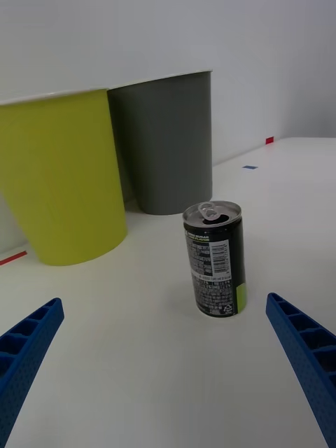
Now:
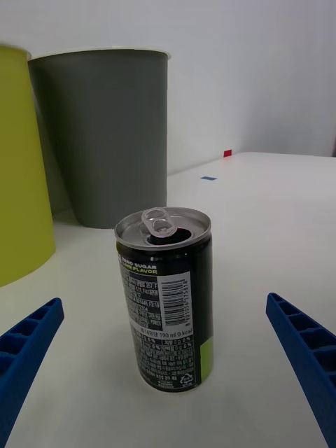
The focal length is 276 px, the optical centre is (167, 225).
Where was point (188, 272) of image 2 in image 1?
[227, 240]
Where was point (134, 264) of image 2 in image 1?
[195, 236]
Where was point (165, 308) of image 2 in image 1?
[214, 261]
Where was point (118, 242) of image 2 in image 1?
[185, 223]
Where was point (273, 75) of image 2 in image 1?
[317, 57]
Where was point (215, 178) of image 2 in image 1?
[255, 167]
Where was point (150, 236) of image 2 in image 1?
[204, 219]
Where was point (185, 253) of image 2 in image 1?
[225, 229]
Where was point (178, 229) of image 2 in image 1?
[221, 215]
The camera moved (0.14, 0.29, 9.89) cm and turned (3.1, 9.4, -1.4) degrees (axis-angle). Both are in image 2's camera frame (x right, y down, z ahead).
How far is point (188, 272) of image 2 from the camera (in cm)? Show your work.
Match in image 1: (227, 240)
Lens distortion: small
Without the rotation = (227, 240) rotated by (-3.1, -9.4, 1.4) degrees = (180, 255)
Shift in y = 255 − 272 = -17 px
Pixels from centre = 255 − 225 = 30 px
Depth = (focal length × move down − pixels from centre × move ahead) / shift = (276 × 0.29 − 30 × 9.89) / (-17) = (80.04 − 296.7) / (-17) = -216.66 / (-17) = 12.7 cm
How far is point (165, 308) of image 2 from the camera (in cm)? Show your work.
Match in image 1: (214, 261)
Lens distortion: small
Without the rotation = (214, 261) rotated by (-3.1, -9.4, 1.4) degrees = (167, 276)
Shift in y = 276 − 308 = -32 px
Pixels from centre = 276 − 225 = 51 px
Depth = (focal length × move down − pixels from centre × move ahead) / shift = (276 × 0.29 − 51 × 9.89) / (-32) = (80.04 − 504.39) / (-32) = -424.35 / (-32) = 13.3 cm
